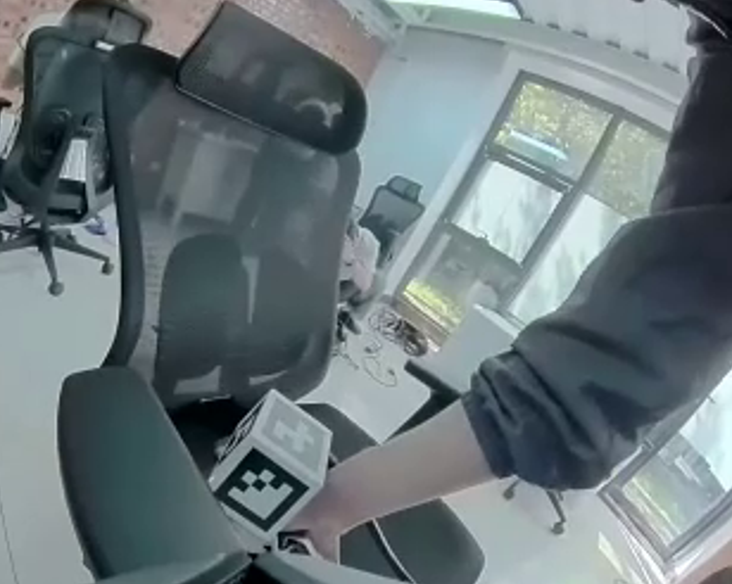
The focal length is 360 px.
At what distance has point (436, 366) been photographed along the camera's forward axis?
9.094ft

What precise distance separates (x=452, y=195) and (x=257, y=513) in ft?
12.266

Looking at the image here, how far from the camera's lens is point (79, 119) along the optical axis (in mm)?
1040

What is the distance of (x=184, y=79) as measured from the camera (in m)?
0.449

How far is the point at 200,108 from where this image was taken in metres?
0.493

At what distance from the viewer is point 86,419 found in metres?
0.174

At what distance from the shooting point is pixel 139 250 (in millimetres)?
416

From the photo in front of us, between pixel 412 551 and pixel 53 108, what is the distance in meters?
1.691

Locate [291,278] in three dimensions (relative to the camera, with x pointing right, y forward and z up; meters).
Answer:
(-0.135, 0.659, 0.027)

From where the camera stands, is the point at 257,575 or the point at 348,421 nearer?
the point at 257,575

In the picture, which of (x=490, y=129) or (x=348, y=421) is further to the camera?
(x=490, y=129)

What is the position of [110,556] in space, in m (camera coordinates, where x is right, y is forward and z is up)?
(-0.115, 0.109, -0.124)

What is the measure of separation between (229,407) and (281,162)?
452mm

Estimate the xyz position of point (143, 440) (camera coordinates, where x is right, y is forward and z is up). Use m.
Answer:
(-0.140, 0.185, -0.093)

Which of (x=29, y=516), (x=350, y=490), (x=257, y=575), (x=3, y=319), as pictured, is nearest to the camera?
(x=257, y=575)

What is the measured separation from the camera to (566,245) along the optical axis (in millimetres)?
3145

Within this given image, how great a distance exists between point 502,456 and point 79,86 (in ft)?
5.214

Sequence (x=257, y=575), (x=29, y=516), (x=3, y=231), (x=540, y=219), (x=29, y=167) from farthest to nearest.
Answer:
1. (x=540, y=219)
2. (x=3, y=231)
3. (x=29, y=167)
4. (x=29, y=516)
5. (x=257, y=575)

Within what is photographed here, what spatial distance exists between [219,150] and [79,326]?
1061mm

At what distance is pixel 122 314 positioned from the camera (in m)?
0.391

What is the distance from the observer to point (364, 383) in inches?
78.03

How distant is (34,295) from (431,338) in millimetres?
3050

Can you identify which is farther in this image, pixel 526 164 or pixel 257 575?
pixel 526 164
